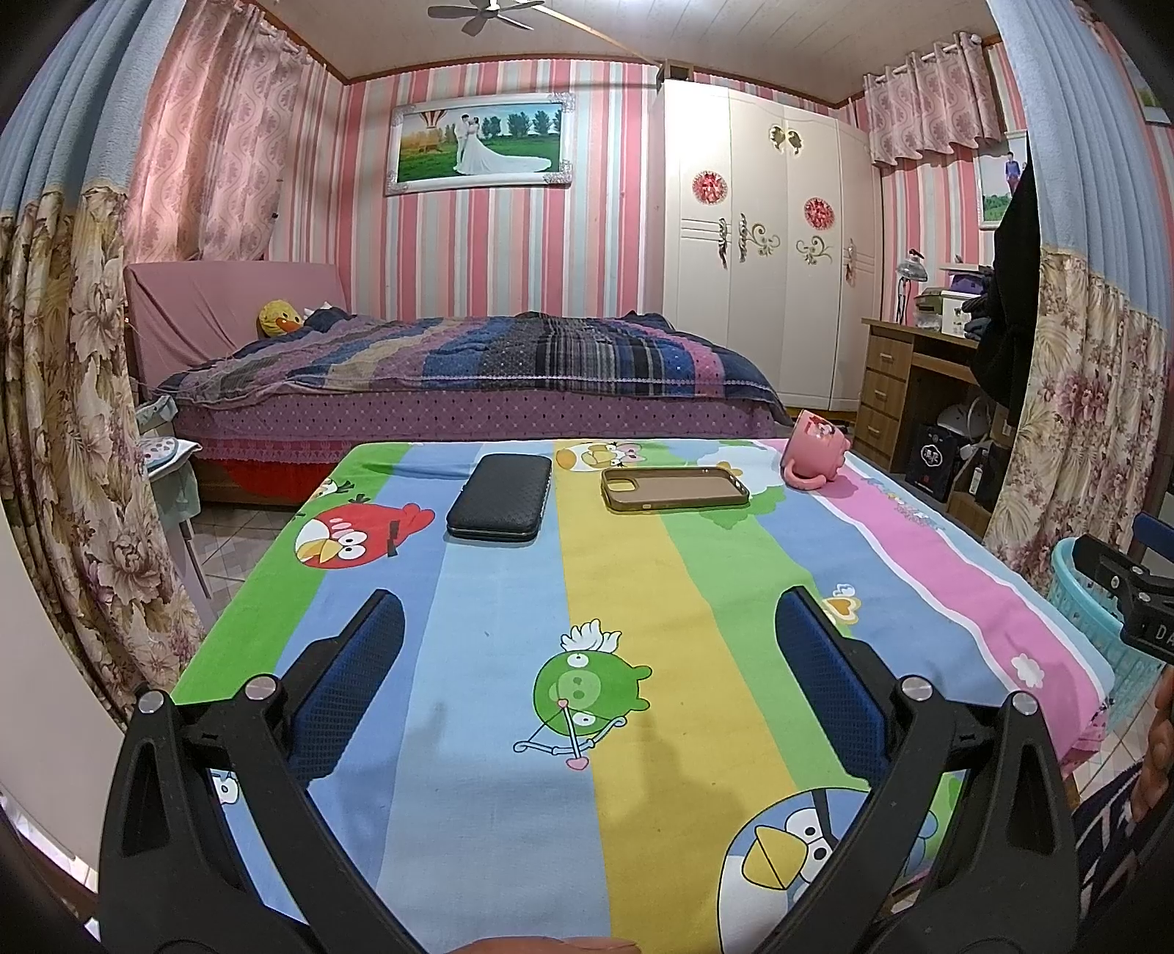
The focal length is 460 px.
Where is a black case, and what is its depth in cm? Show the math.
Position in the image: (499, 505)
Edge pixels: (460, 493), (545, 501)
Size in the image = √((545 − 460)² + (501 − 493)²) = 85 px
Physical size ≈ 8.2 cm
Depth = focal length × physical size / size in the image = 460 × 8.2 / 85 = 44.4 cm
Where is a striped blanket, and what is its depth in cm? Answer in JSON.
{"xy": [633, 356], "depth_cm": 125.1}
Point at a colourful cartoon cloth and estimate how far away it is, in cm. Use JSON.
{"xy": [588, 743], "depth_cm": 19.6}
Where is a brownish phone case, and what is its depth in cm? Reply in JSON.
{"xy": [658, 488], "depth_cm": 47.2}
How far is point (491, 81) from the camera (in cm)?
235.3
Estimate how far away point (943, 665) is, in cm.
21.7
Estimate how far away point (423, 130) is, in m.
2.460
